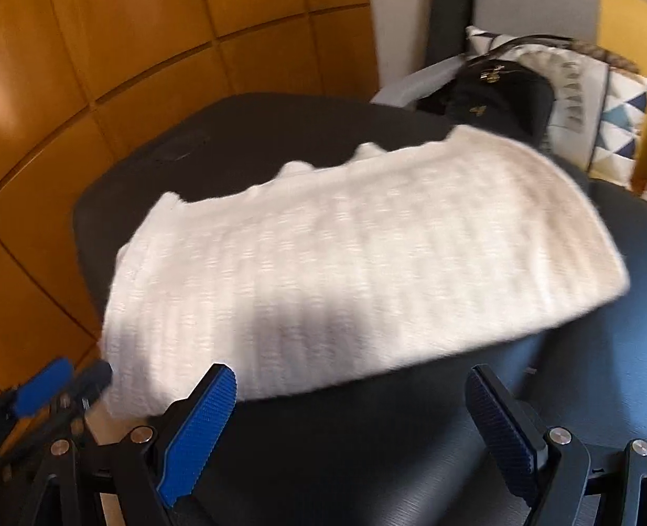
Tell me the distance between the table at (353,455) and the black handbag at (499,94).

Roughly 76.4 cm.

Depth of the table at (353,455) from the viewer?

Roughly 18.0 cm.

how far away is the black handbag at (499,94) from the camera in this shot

Roughly 58.9 cm.

